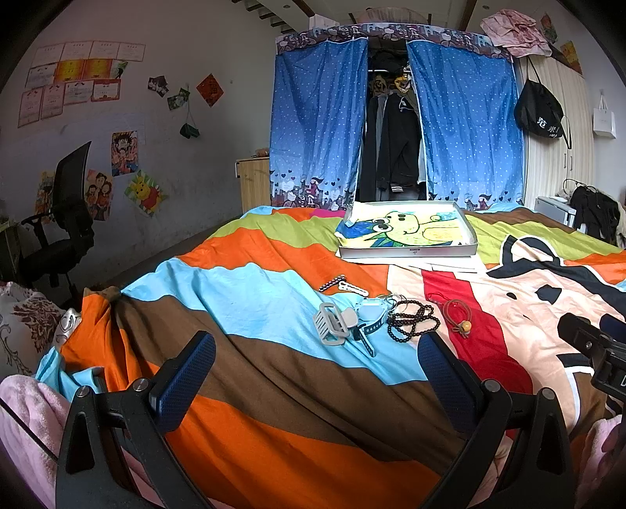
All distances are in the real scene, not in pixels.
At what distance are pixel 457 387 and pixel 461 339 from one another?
0.326 meters

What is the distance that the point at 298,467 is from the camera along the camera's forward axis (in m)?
0.158

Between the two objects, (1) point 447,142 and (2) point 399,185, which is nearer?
(1) point 447,142

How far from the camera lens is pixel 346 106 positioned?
1177mm

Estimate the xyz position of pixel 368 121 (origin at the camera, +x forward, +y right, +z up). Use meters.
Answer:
(1.213, 0.320, 0.835)

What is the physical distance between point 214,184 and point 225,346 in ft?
8.234

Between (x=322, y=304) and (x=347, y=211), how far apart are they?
43.6 cm

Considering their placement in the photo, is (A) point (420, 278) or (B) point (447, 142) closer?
(A) point (420, 278)

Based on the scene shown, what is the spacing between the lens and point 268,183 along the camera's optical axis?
175.0 centimetres

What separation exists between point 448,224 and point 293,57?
145.4cm

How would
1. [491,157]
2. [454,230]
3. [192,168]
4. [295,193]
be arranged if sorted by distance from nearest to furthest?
[454,230] < [491,157] < [295,193] < [192,168]

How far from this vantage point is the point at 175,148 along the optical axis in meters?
1.797

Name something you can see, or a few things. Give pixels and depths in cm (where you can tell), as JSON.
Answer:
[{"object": "black office chair", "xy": [62, 219]}, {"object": "amber bead", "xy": [464, 324], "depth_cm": 33.0}, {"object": "black bead string", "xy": [411, 322]}, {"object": "blue watch strap", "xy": [367, 329], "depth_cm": 34.8}, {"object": "shallow grey tray", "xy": [407, 250], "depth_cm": 52.5}]

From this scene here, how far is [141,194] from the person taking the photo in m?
1.589

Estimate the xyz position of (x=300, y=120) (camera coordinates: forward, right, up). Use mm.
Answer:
(1343, -88, 919)

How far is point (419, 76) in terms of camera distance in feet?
3.127

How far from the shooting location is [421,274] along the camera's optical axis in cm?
51.5

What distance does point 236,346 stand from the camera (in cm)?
30.3
